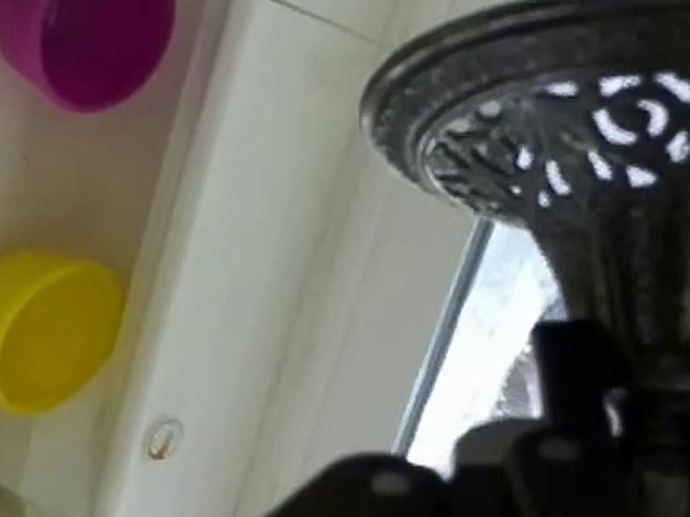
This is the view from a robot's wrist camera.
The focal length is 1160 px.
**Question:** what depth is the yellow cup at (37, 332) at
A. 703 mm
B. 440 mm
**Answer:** B

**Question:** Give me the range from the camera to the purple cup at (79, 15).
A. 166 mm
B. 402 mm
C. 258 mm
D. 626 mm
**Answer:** B

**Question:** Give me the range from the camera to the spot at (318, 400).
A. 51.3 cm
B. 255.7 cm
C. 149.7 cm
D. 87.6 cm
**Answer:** A

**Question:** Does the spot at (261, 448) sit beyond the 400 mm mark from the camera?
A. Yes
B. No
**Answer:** A

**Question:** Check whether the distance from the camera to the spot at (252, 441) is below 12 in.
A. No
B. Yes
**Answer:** A

